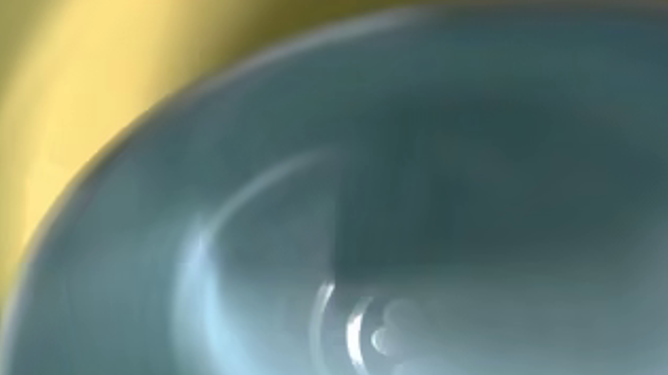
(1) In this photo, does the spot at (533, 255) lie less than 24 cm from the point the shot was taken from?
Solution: yes
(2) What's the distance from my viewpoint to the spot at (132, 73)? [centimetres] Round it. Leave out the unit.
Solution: 12
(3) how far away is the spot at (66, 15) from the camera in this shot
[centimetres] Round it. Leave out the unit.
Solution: 11
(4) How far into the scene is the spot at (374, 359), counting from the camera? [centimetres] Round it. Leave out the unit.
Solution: 14
